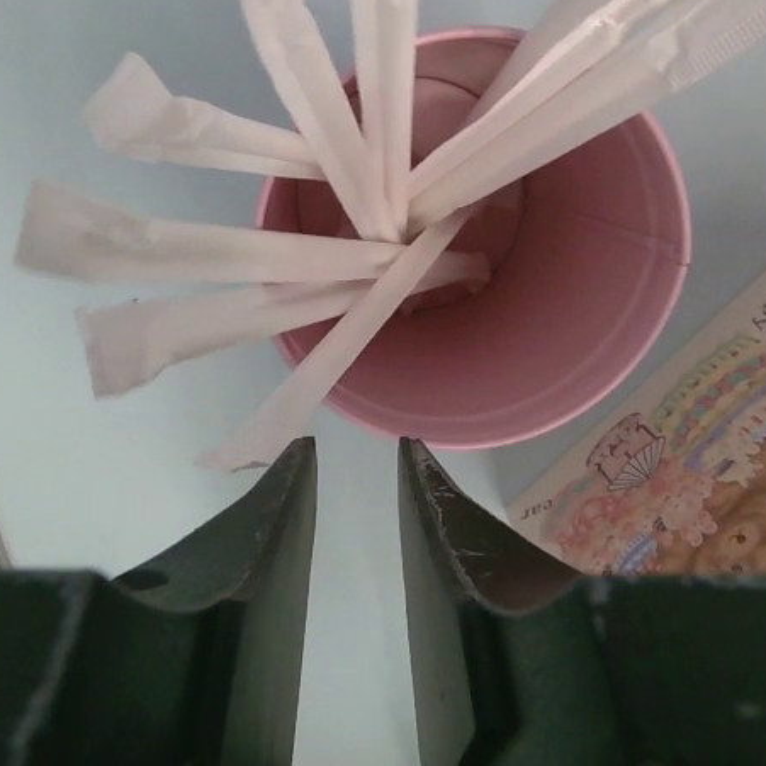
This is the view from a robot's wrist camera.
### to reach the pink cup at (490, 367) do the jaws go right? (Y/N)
Y

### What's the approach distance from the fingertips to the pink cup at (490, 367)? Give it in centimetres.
5.7 centimetres

